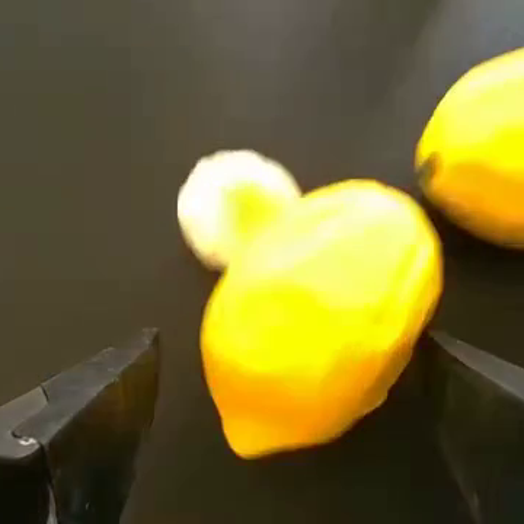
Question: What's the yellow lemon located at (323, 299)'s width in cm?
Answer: approx. 6.1 cm

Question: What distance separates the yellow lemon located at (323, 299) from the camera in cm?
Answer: approx. 9.4 cm

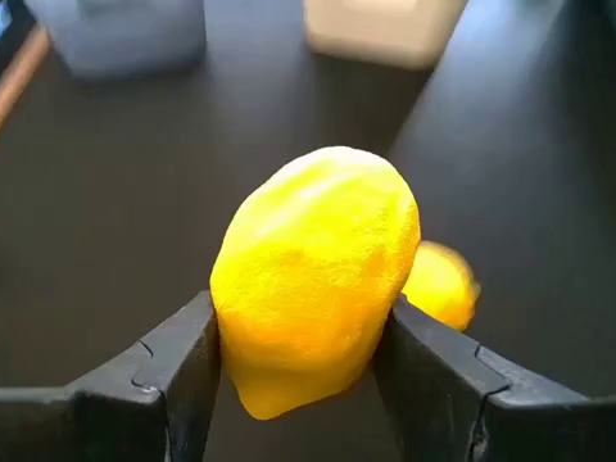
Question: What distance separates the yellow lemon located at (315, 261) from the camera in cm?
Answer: approx. 8.2 cm

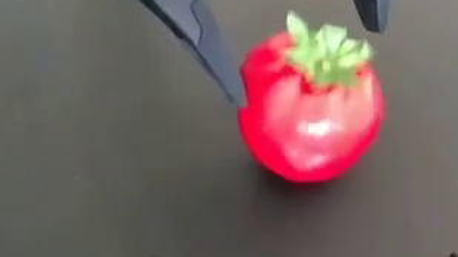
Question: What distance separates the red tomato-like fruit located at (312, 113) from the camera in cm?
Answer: approx. 21.0 cm

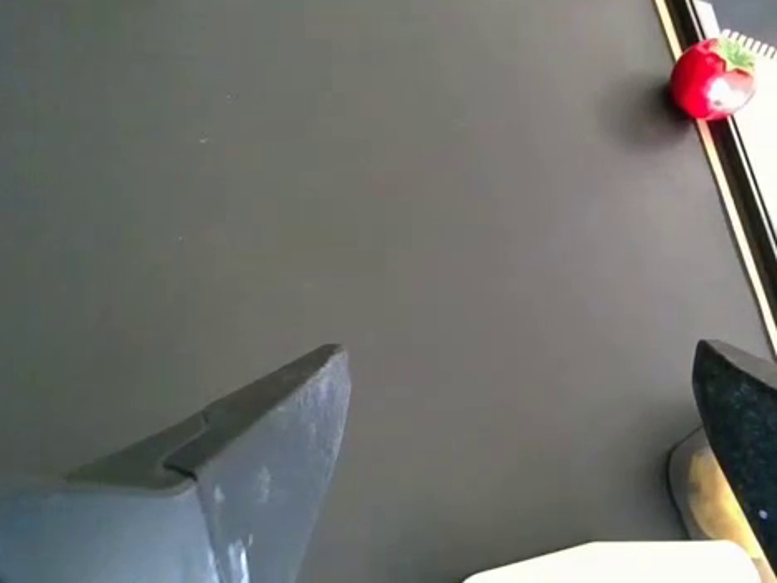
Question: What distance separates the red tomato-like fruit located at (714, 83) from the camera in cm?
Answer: approx. 46.0 cm

